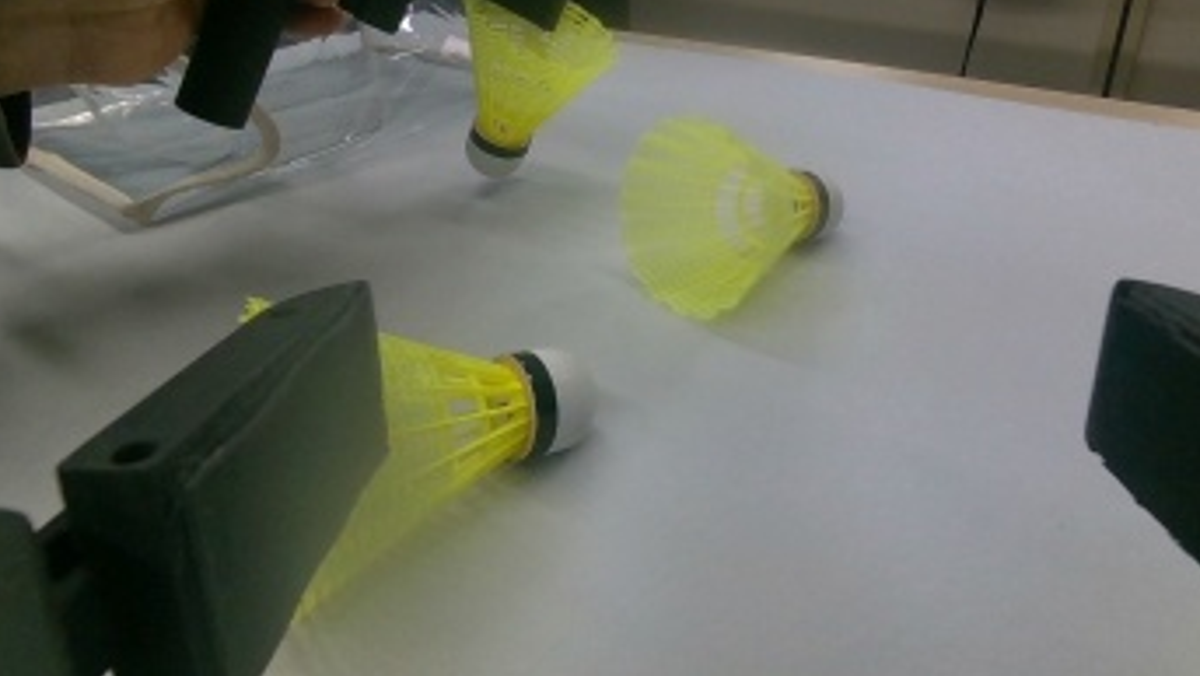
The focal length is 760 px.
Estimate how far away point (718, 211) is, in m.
0.267
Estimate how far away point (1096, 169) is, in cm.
33.5
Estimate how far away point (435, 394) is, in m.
0.164
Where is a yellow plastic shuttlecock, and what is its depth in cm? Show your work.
Location: (722, 208)
Edges: (671, 307), (754, 153)
Size in the image = √((754 - 671)² + (307 - 153)²) = 175 px
Physical size ≈ 5.8 cm
Depth = focal length × physical size / size in the image = 760 × 5.8 / 175 = 25.2 cm
